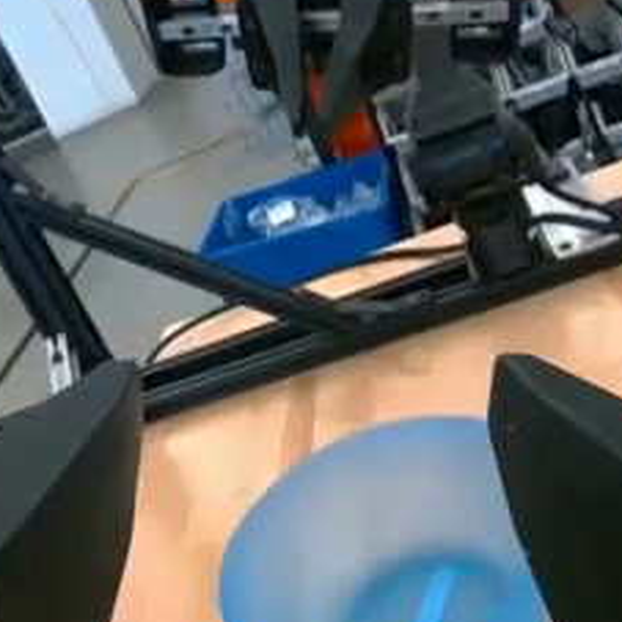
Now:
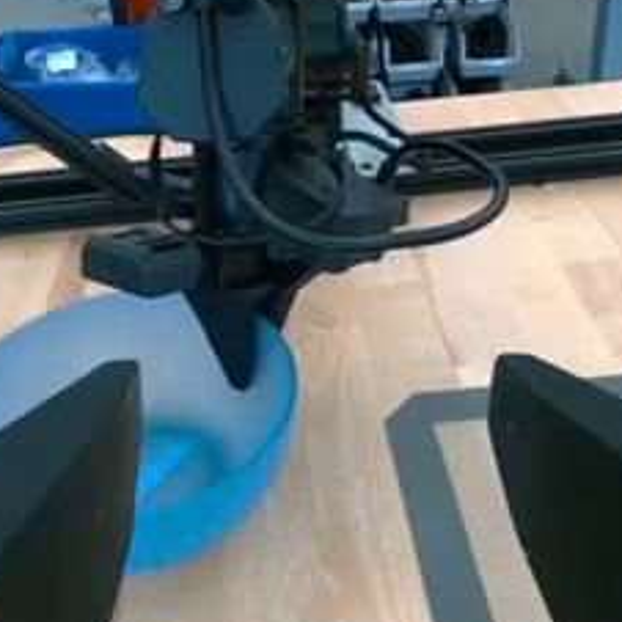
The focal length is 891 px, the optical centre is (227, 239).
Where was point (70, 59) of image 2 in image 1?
[288, 209]
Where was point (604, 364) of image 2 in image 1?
out of view
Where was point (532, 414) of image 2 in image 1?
on the gripper
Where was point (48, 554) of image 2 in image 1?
on the gripper
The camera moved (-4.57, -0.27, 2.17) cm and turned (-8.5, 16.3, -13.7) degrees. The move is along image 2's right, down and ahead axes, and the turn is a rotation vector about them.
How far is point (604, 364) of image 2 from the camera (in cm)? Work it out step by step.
Same point in image 1: out of view, so can't triangulate
Depth ~ 51.5 cm
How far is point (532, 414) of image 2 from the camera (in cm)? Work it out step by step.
Same point in image 1: it moves with the camera, so can't triangulate
Depth ~ 9.3 cm
